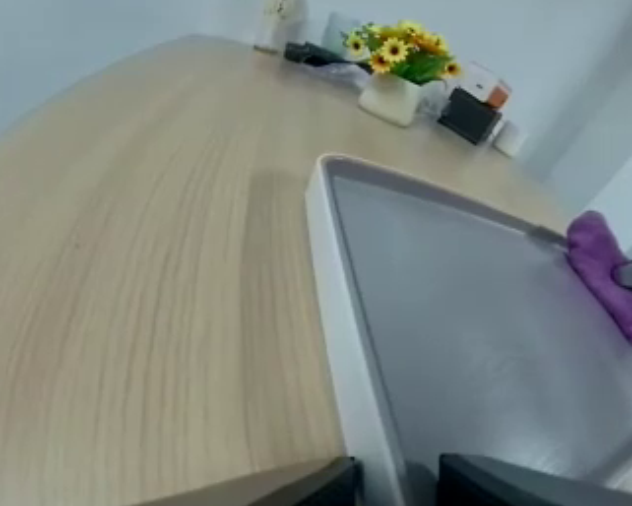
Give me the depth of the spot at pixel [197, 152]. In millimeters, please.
250 mm
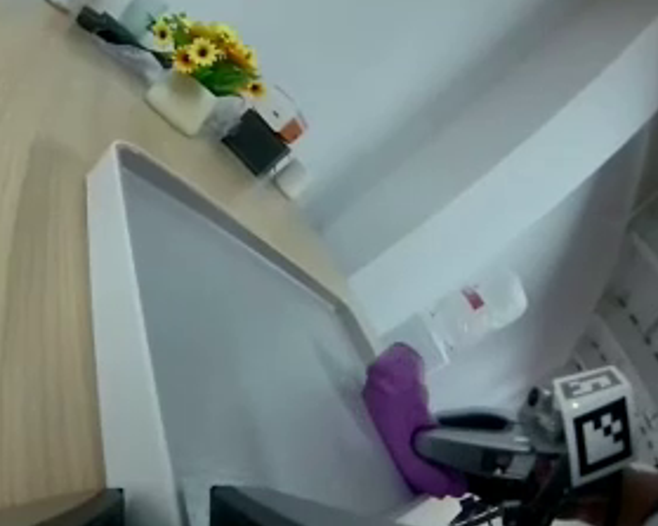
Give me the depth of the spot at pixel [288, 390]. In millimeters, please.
236 mm
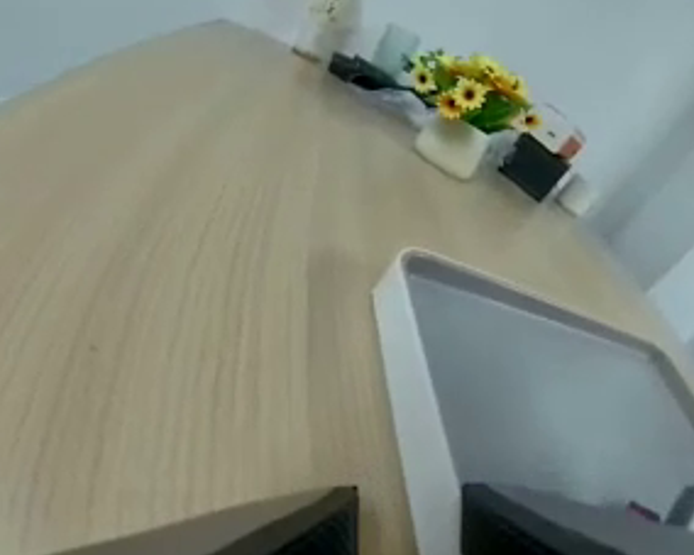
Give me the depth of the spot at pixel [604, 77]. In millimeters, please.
749 mm
